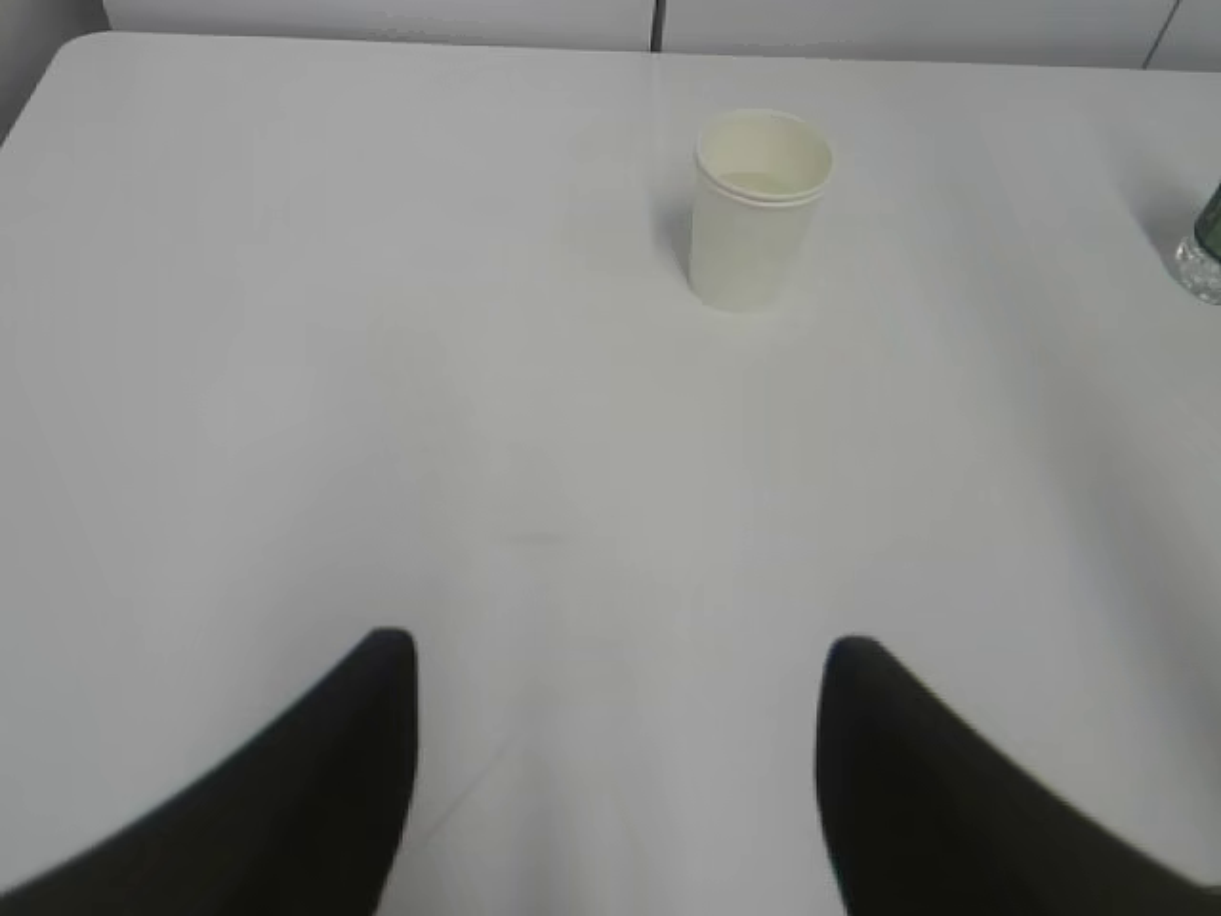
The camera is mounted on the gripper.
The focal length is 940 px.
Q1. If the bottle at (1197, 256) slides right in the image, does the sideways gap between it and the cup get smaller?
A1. no

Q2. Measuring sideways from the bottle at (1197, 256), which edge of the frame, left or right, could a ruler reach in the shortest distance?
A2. right

